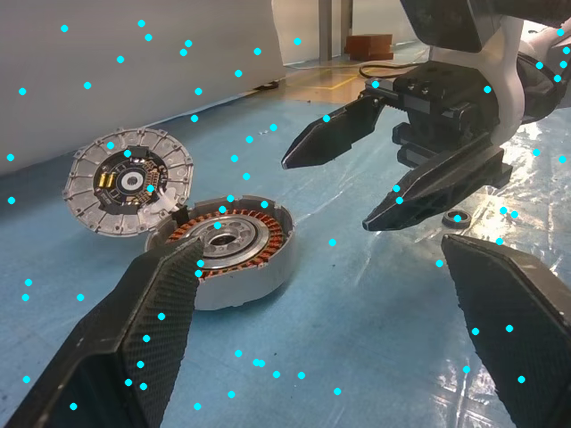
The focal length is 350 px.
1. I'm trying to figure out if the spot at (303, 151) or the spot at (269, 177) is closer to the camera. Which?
The spot at (303, 151).
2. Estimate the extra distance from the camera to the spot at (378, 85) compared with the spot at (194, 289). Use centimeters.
11.2 cm.
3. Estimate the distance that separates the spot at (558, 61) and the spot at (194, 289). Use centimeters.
23.6 cm.
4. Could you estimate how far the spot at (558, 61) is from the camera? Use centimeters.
19.8 cm.
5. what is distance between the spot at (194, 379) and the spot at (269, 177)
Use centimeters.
23.4 cm.
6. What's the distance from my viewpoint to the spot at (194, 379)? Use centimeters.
16.9 cm.
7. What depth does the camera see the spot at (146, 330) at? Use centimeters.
6.8 cm.
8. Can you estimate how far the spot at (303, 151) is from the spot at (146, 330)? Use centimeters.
15.4 cm.
